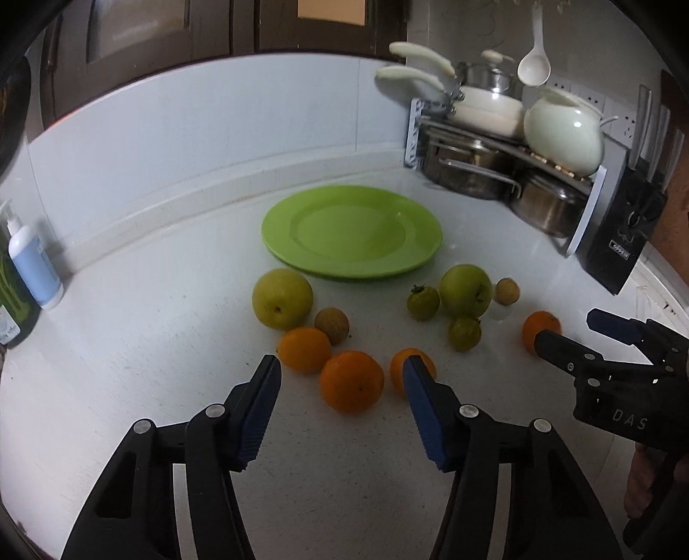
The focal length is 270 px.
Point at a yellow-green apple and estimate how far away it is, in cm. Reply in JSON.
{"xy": [282, 298], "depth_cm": 19.2}
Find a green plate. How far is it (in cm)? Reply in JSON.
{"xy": [351, 231], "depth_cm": 32.4}
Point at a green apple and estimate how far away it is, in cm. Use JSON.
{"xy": [465, 290], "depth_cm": 20.1}
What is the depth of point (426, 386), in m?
0.089
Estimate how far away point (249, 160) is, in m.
0.383
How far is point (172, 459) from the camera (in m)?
0.059
